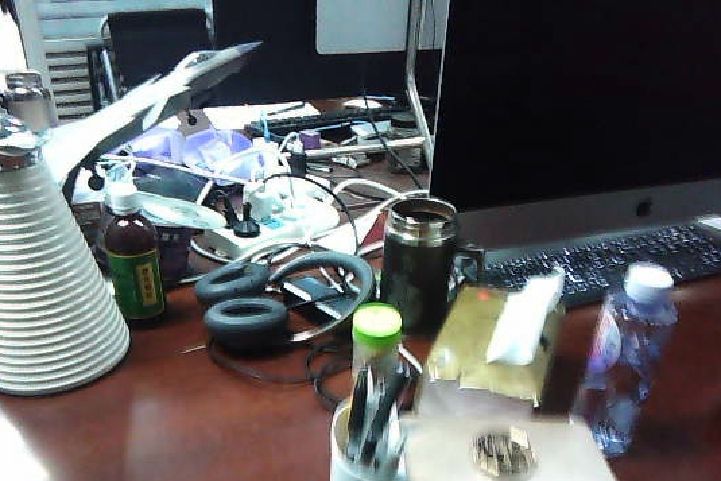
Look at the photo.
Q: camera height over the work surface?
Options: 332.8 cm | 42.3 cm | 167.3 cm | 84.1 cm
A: 42.3 cm
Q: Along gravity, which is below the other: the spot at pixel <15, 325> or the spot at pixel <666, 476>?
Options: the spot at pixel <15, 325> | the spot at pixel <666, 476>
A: the spot at pixel <666, 476>
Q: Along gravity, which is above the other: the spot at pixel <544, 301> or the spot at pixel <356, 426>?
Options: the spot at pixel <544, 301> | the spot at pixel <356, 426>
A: the spot at pixel <544, 301>
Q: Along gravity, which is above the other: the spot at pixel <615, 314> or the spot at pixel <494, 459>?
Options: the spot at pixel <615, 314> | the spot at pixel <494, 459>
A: the spot at pixel <615, 314>
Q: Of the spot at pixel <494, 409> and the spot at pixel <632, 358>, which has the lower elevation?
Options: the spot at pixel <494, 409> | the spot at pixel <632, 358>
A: the spot at pixel <494, 409>
